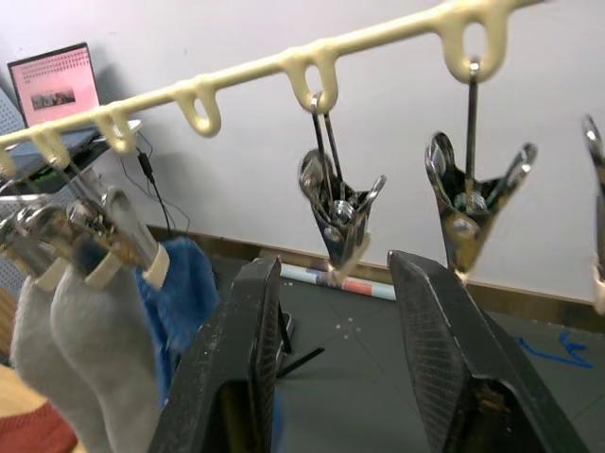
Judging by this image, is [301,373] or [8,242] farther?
[301,373]

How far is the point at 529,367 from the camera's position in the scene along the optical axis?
0.201 feet

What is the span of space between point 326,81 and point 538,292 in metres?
0.989

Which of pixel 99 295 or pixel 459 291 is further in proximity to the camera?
pixel 99 295

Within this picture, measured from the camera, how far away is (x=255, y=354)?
6.4cm

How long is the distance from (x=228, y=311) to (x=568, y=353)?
104.0 cm

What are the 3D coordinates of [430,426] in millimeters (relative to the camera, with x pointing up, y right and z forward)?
(-41, 26, 74)

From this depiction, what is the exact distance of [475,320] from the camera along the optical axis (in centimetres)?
6.8

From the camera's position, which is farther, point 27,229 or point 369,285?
point 369,285

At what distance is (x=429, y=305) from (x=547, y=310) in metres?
1.028

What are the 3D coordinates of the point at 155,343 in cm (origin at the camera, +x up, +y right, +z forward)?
(-6.2, -7.7, 19.1)

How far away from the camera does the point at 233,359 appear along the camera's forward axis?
62 mm

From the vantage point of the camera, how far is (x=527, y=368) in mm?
61

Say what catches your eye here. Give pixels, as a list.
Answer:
- empty clip (342,212)

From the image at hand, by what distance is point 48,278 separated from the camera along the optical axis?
0.197 m

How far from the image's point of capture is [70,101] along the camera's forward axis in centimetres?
105.4

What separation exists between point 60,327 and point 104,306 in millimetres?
23

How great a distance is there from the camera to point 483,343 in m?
0.063
